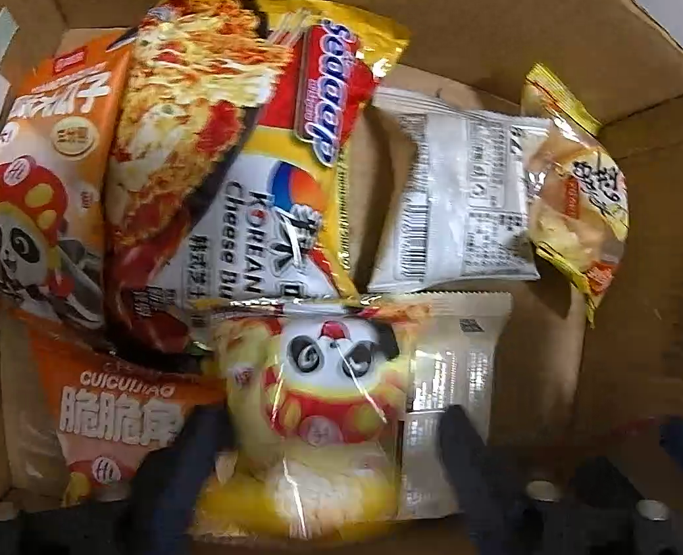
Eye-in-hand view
Measured point to point, the yellow noodle packet at column 244, row 153 and the yellow panda packet at column 323, row 416 are 3.2 in apart.
In this image, the depth of the yellow noodle packet at column 244, row 153 is roughly 4.6 in.
The camera is separated from the orange panda packet at column 60, row 186 by 4.1 in.
The scene depth at the small yellow snack bag at column 580, row 199 is 5.4 in.
The actual distance between the spot at pixel column 525, row 367 and the small yellow snack bag at column 580, row 199 is close to 3.0 in.
Of the pair the white packet at column 461, row 199 and the yellow panda packet at column 323, row 416, the one farther out is the white packet.
